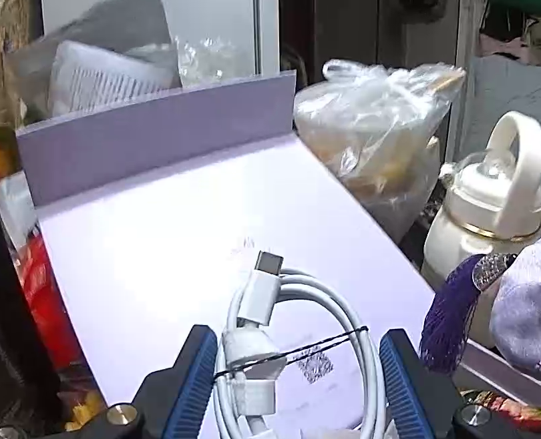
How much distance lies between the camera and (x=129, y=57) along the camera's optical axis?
381 millimetres

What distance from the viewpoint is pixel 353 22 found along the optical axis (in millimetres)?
3005

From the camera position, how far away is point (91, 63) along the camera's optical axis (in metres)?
0.355

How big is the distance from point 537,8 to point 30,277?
201.7 cm

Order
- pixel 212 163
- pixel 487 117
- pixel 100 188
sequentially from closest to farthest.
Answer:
pixel 100 188 < pixel 212 163 < pixel 487 117

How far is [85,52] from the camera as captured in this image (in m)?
0.357

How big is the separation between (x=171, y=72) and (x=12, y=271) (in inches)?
10.38

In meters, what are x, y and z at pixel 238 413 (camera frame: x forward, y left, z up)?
(0.102, 0.009, -0.052)

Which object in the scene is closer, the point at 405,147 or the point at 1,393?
the point at 1,393

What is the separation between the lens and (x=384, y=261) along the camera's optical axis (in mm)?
283

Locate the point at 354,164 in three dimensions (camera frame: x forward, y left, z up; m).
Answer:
(0.331, -0.069, 0.046)

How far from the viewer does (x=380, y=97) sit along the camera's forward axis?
35.5 centimetres

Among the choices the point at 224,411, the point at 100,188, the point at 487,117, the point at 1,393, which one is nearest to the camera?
the point at 224,411

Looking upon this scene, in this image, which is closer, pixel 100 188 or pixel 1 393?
pixel 1 393

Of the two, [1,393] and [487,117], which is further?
[487,117]

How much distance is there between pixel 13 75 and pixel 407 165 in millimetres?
441

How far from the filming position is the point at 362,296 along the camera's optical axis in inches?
10.23

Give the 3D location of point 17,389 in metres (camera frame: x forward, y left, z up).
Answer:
(0.203, 0.159, -0.103)

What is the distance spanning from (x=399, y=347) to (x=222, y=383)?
0.050m

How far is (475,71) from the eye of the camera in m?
0.820

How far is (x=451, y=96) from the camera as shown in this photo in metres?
0.375

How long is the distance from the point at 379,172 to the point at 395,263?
10.4 centimetres
